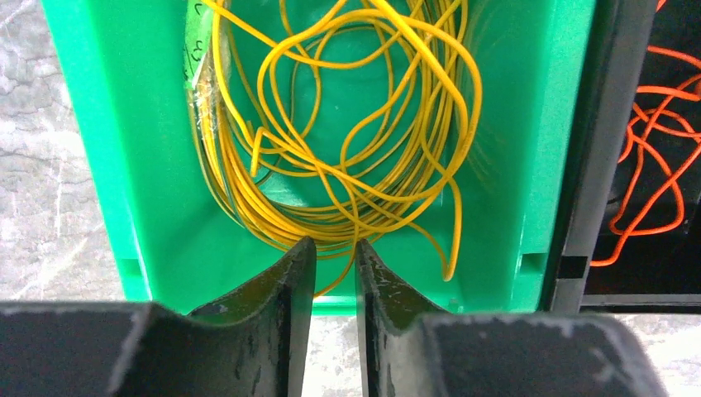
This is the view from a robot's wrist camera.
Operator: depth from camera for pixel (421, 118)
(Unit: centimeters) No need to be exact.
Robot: 15 centimeters
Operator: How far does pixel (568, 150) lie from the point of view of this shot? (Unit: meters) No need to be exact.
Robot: 0.09 meters
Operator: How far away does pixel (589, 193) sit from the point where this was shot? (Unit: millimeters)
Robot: 87 millimeters
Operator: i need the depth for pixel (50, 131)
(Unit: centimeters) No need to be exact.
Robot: 17 centimeters
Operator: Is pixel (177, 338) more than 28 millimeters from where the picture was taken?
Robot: yes
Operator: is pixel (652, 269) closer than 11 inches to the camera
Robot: yes
